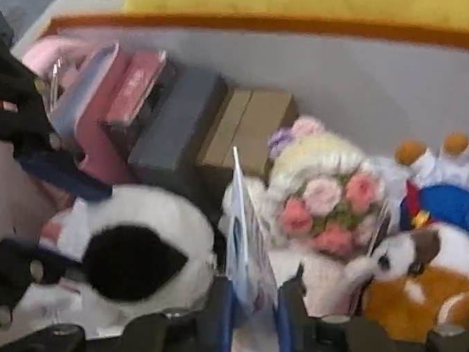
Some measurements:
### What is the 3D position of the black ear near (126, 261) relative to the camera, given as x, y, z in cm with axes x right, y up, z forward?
(-6.4, -4.9, 23.7)

